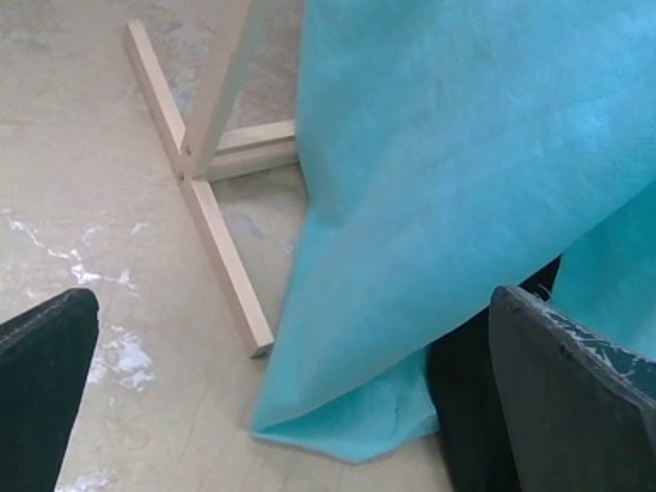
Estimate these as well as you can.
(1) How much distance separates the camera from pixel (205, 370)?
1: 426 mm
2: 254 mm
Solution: 1
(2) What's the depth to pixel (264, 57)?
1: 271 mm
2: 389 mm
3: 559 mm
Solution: 3
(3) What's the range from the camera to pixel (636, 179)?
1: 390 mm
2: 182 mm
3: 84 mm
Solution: 2
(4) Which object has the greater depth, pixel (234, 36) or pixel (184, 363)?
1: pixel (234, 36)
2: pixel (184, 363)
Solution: 2
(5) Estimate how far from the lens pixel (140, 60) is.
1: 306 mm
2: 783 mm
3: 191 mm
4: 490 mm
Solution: 4
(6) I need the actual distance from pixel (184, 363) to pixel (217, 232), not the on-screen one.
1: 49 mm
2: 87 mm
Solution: 2
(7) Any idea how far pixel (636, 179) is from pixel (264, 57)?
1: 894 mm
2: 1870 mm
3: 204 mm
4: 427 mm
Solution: 4
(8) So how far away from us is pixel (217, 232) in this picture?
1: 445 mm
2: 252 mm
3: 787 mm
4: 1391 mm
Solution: 1
